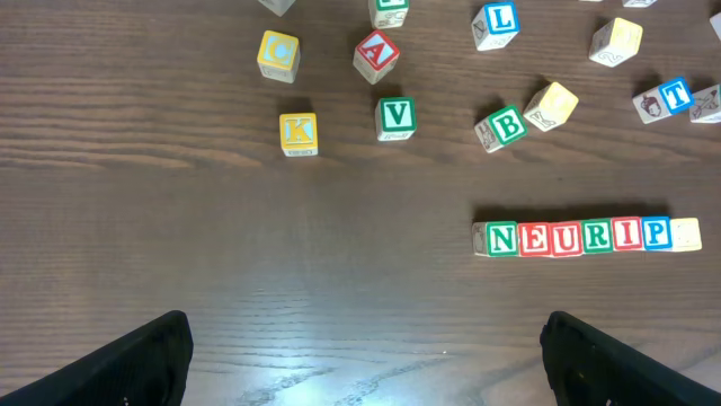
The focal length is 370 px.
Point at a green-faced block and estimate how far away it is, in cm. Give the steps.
Pixel: (597, 229)
Opposite edges: (596, 220), (599, 253)
Size in pixels = √((599 - 596)² + (253 - 220)²) = 33 px
Real size ≈ 3.0 cm
Depth = focal length · real size / size in pixels = 370 · 3.0 / 33 = 33.6 cm
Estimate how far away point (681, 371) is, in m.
0.361
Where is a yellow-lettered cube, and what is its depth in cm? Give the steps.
Pixel: (299, 124)
Opposite edges: (297, 114), (300, 156)
Size in pixels = √((300 - 297)² + (156 - 114)²) = 42 px
Real size ≈ 3.5 cm
Depth = focal length · real size / size in pixels = 370 · 3.5 / 42 = 30.8 cm
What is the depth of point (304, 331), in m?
0.324
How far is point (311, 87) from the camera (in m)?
0.342
